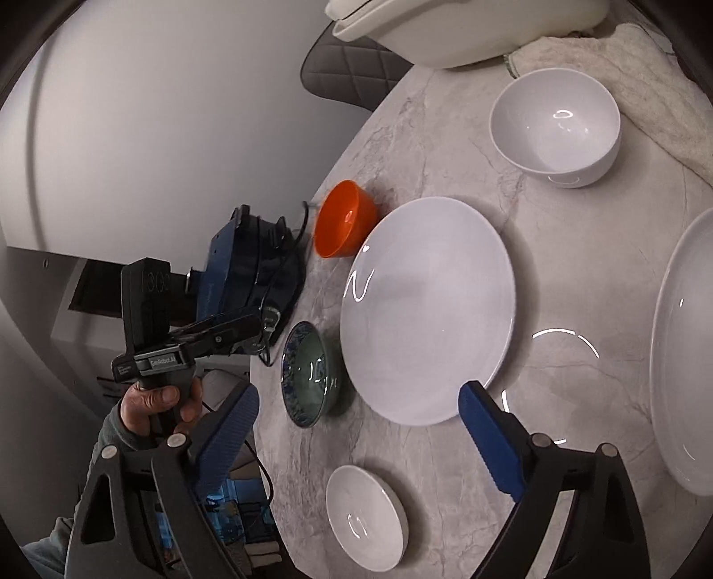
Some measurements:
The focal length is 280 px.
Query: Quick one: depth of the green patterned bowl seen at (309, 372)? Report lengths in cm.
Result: Approx. 43.3 centimeters.
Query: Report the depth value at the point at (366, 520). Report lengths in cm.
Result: Approx. 29.2 centimeters.
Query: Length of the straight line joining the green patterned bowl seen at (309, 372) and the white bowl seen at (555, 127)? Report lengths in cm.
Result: Approx. 46.3 centimeters.
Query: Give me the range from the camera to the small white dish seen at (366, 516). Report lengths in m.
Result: Approx. 0.295 meters.
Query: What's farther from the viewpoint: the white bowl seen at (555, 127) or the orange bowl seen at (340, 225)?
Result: The orange bowl.
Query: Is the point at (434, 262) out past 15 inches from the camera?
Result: No.
